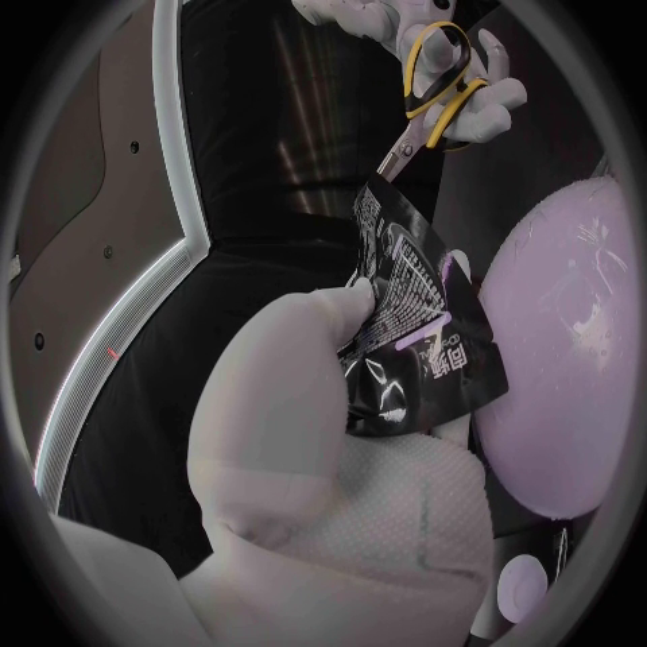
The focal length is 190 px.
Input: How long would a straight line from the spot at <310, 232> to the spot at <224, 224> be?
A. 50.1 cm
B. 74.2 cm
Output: B. 74.2 cm
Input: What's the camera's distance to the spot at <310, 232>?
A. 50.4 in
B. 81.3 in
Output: A. 50.4 in
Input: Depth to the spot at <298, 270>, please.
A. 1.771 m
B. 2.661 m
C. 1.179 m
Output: C. 1.179 m
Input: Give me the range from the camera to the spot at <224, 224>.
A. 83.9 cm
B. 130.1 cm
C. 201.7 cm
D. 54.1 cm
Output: B. 130.1 cm
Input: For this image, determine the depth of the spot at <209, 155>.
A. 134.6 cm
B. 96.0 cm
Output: B. 96.0 cm
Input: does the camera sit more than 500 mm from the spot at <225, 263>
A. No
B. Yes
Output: B. Yes
